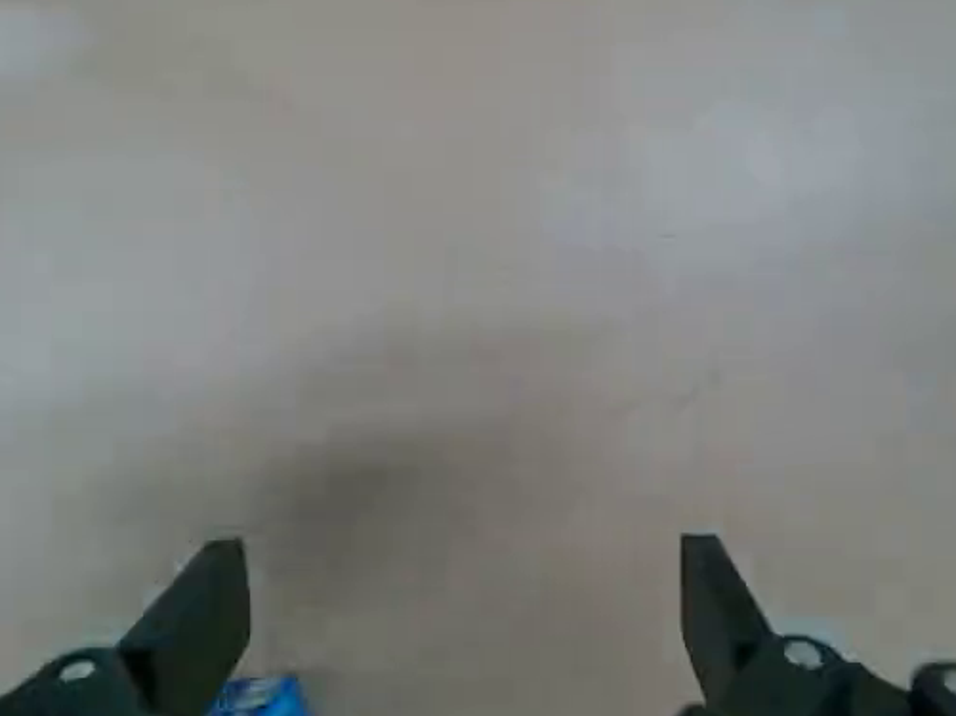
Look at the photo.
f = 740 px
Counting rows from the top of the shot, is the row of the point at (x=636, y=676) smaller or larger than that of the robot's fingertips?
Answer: Larger.
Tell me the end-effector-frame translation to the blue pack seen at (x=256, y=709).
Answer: Left: 164 mm, down: 268 mm, forward: 306 mm.
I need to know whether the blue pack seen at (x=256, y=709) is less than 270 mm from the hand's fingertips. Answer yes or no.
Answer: No.
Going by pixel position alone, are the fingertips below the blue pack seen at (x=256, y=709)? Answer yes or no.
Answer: No.
